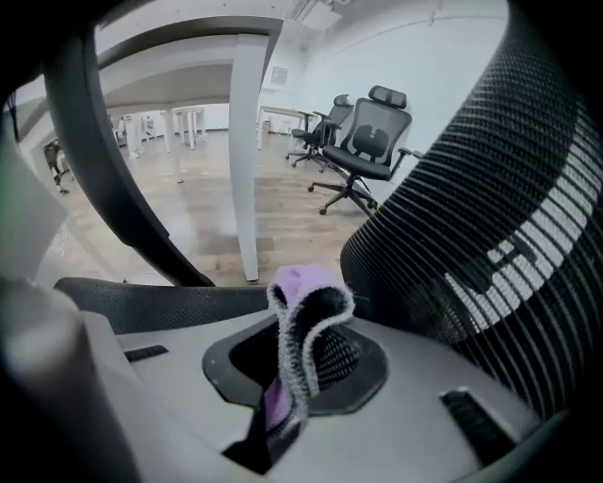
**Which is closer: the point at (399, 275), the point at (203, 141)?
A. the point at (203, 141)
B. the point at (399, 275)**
B

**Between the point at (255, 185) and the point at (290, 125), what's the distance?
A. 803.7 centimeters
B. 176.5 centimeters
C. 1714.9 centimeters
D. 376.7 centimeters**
D

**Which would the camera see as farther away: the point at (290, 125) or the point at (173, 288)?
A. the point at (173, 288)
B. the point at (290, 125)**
B

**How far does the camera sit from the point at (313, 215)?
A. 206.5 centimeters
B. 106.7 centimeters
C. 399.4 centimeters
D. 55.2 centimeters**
B

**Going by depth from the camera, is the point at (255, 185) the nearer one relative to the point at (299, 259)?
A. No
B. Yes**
A

